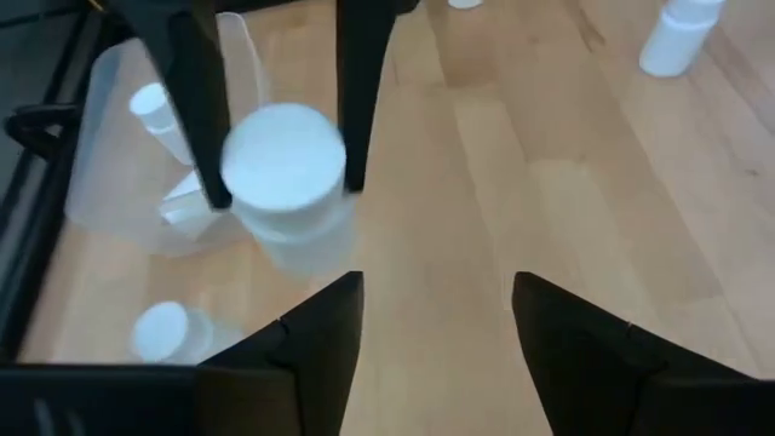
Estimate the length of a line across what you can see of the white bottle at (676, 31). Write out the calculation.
Physical size ≈ 3.9 cm
Edge pixels: (658, 23), (701, 44)
Size in the image = √((701 - 658)² + (44 - 23)²) = 48 px
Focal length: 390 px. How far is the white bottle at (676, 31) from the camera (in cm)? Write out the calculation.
Depth = focal length · physical size / size in the image = 390 · 3.9 / 48 = 31.7 cm
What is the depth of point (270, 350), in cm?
6.3
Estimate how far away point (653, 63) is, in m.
0.344
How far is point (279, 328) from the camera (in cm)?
7.1
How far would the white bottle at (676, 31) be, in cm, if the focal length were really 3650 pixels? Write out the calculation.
Depth = focal length · physical size / size in the image = 3650 · 3.9 / 48 = 296.6 cm
